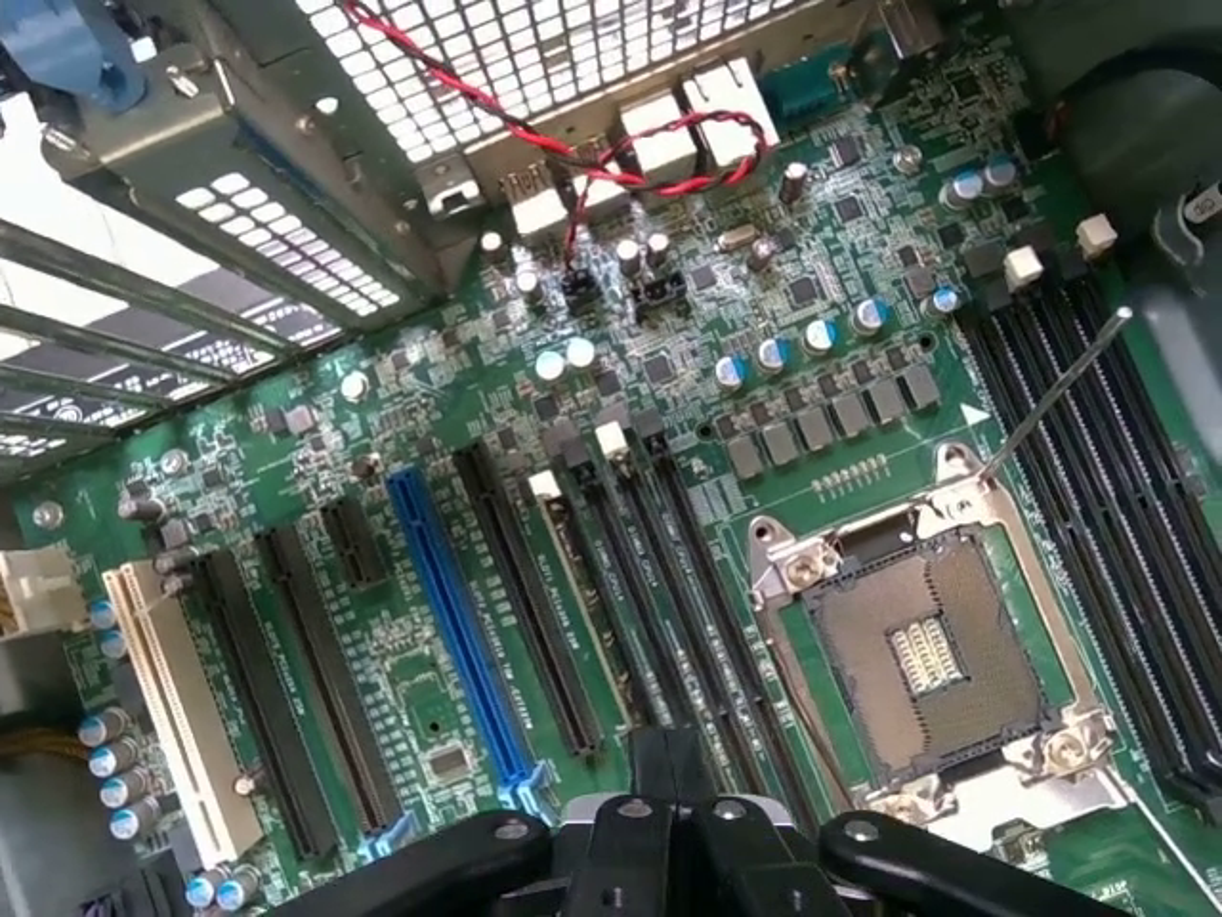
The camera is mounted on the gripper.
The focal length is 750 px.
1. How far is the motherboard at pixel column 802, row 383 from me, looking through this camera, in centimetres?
Maybe 21.1 cm.
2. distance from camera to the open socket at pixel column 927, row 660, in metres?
Approximately 0.206 m.
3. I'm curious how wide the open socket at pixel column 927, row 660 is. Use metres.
Roughly 0.050 m.
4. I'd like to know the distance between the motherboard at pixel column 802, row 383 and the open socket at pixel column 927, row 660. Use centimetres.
My estimate is 8.4 cm.
